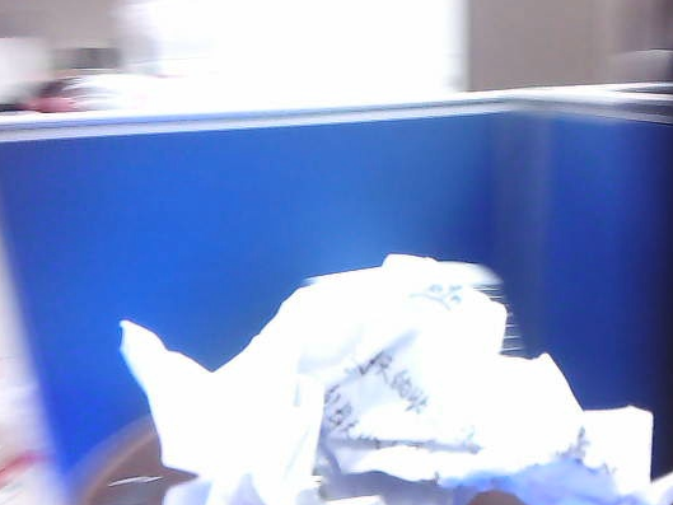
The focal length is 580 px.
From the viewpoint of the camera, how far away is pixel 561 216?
2.159 ft

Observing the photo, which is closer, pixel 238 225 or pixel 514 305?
pixel 238 225

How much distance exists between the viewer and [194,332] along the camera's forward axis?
2.151 ft

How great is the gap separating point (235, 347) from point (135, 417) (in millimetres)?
137

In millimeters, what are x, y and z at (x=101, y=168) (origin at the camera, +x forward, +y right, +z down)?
(581, -233, -83)

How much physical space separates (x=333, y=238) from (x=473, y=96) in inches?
9.30

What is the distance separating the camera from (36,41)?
10.928 feet

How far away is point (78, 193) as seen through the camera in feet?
1.911

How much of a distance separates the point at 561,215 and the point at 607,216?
0.078m

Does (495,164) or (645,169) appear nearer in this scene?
(645,169)

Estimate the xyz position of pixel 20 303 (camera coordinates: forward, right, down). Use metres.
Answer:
(0.601, -0.322, 0.052)

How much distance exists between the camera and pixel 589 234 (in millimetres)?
613

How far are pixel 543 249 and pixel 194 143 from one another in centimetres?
42.6

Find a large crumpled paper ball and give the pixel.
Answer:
(405,417)

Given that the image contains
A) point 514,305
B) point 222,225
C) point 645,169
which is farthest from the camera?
point 514,305

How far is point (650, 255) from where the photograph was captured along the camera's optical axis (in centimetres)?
53.0

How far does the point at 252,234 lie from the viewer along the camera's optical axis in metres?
0.639

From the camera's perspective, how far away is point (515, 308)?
0.752 m
